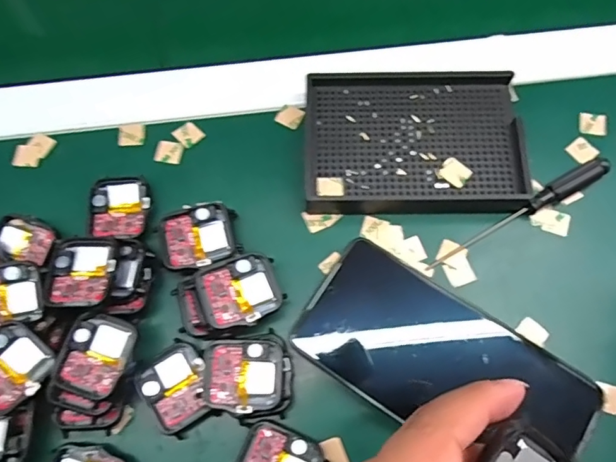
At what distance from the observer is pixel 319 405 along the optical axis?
283 millimetres

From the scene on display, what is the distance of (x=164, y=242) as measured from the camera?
11.60 inches

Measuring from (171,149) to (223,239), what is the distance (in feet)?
0.268

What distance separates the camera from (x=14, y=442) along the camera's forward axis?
0.855ft

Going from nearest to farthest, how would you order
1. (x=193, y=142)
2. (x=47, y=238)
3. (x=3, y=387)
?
(x=3, y=387), (x=47, y=238), (x=193, y=142)

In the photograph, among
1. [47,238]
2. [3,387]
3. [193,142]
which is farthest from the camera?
[193,142]

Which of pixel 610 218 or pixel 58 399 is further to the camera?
pixel 610 218

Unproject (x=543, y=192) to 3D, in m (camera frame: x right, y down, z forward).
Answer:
(0.147, -0.024, 0.307)

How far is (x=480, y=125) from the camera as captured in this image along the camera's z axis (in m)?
0.319

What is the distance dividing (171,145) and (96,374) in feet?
0.501

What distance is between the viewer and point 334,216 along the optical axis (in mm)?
315

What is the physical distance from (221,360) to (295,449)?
0.062m

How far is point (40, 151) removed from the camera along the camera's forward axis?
33.2cm

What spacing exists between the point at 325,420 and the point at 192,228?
0.136 meters

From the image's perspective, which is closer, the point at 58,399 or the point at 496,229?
the point at 58,399

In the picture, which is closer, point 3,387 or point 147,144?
point 3,387

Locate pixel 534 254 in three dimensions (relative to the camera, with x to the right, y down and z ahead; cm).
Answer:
(14.2, 1.5, 30.8)

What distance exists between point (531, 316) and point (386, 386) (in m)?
0.101

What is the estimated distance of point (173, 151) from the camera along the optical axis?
0.332 m

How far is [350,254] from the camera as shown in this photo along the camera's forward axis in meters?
0.294

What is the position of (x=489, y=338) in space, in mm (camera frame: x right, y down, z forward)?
(102, 60, 276)

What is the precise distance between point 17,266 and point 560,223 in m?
0.325

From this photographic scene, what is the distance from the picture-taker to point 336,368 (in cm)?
27.0
